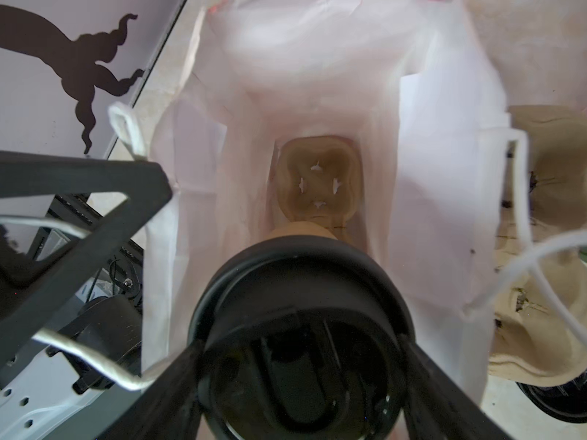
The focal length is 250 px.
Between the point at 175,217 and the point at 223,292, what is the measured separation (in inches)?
1.92

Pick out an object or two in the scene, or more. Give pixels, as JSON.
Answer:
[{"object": "paper bag", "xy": [438, 190]}]

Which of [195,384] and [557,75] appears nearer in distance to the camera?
[195,384]

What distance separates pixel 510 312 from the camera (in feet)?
0.768

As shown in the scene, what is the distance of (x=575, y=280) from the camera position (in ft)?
0.689

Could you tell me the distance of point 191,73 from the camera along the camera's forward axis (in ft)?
0.395

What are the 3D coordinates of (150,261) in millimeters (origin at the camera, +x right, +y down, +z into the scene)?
(-71, 19, 126)

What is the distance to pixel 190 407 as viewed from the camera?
85mm

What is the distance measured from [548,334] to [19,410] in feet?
1.568

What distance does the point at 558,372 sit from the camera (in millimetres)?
192

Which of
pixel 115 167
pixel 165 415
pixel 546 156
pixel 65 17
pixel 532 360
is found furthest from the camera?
pixel 65 17

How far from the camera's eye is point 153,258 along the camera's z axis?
0.411 feet

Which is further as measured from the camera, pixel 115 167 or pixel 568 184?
pixel 568 184

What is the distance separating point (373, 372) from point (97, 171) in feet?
0.381

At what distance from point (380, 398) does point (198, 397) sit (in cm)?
6.0

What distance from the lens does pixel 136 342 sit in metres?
0.280

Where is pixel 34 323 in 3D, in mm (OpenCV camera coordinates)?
(-87, 33, 87)

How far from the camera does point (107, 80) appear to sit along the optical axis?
0.446m
